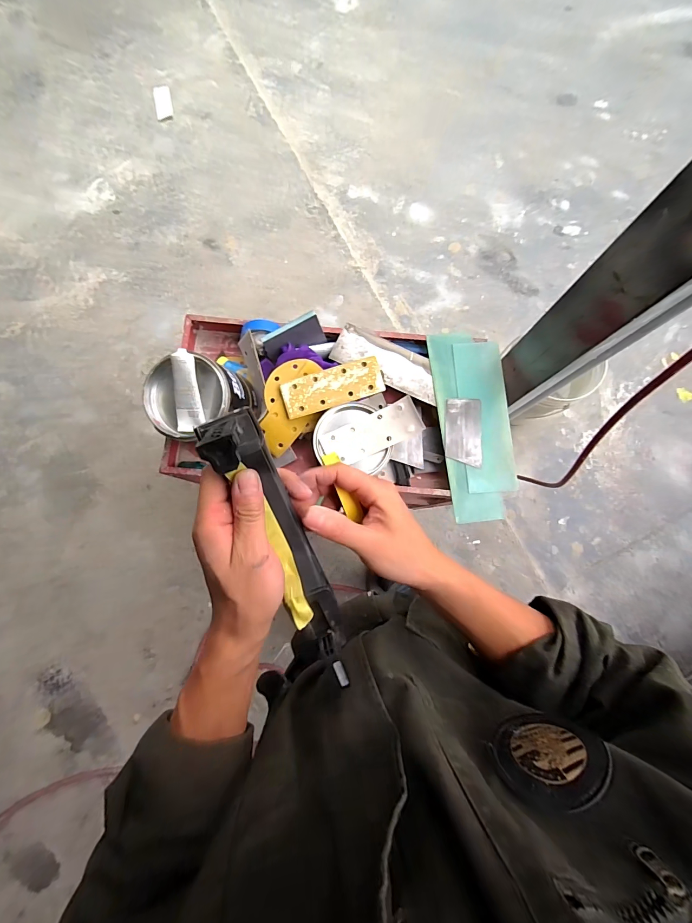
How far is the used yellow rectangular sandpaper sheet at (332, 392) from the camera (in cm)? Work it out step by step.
Edge pixels: (283, 403), (380, 372)
Actual span ≈ 19.9 cm
Span in the image = √((380 − 283)² + (403 − 372)²) = 102 px
Focal length ≈ 350 px
Distance = focal length × actual span / span in the image = 350 × 19.9 / 102 = 68.3 cm
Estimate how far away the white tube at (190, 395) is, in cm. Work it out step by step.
Edge pixels: (183, 348), (192, 432)
Actual span ≈ 14.4 cm
Span in the image = √((192 − 183)² + (432 − 348)²) = 84 px
Distance = focal length × actual span / span in the image = 350 × 14.4 / 84 = 60.0 cm
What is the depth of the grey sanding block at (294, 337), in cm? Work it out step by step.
Edge pixels: (262, 352), (321, 326)
Actual span ≈ 13.1 cm
Span in the image = √((321 − 262)² + (352 − 326)²) = 64 px
Distance = focal length × actual span / span in the image = 350 × 13.1 / 64 = 71.6 cm
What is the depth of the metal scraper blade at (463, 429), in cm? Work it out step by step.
Edge pixels: (467, 399), (466, 465)
Actual span ≈ 13.6 cm
Span in the image = √((467 − 466)² + (465 − 399)²) = 66 px
Distance = focal length × actual span / span in the image = 350 × 13.6 / 66 = 72.1 cm
